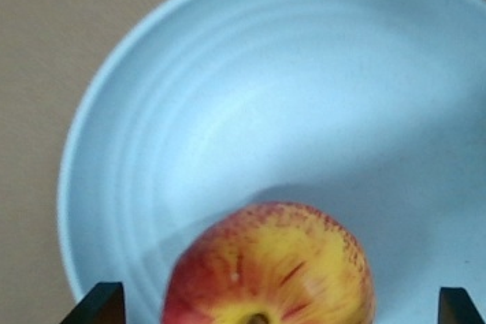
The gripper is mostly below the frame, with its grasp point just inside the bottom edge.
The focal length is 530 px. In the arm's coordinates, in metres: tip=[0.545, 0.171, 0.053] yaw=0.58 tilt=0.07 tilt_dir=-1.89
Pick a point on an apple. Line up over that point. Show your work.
Apple: at (271, 302)
Where the gripper would land: (283, 318)
Offset right in the image ~ -0.003 m
Offset up in the image ~ 0.007 m
Image right, in the arm's axes = (cos(yaw), sin(yaw)) = (cos(0.58), sin(0.58)) = (0.836, 0.548)
Image up, in the arm's axes = (-sin(yaw), cos(yaw)) = (-0.548, 0.836)
Move = offset right * image right + offset up * image up = -0.003 * (0.836, 0.548) + 0.007 * (-0.548, 0.836) = (-0.006, 0.004) m
Goal = tip + move = (0.545, 0.171) + (-0.006, 0.004) = (0.539, 0.175) m
Length of the move = sqrt((-0.006)**2 + 0.004**2) = 0.007 m
Lined up to begin with (within 0.02 m)? 0.007 < 0.02, so yes
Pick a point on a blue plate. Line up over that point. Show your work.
Blue plate: at (356, 85)
Where the gripper would land: (283, 318)
Offset right in the image ~ 0.024 m
Offset up in the image ~ 0.068 m
Image right, in the arm's axes = (cos(yaw), sin(yaw)) = (cos(0.58), sin(0.58)) = (0.836, 0.548)
Image up, in the arm's axes = (-sin(yaw), cos(yaw)) = (-0.548, 0.836)
Move = offset right * image right + offset up * image up = 0.024 * (0.836, 0.548) + 0.068 * (-0.548, 0.836) = (-0.017, 0.070) m
Goal = tip + move = (0.545, 0.171) + (-0.017, 0.070) = (0.528, 0.241) m
Length of the move = sqrt((-0.017)**2 + 0.070**2) = 0.072 m
Lined up to begin with (within 0.02 m)? 0.072 >= 0.02, so no
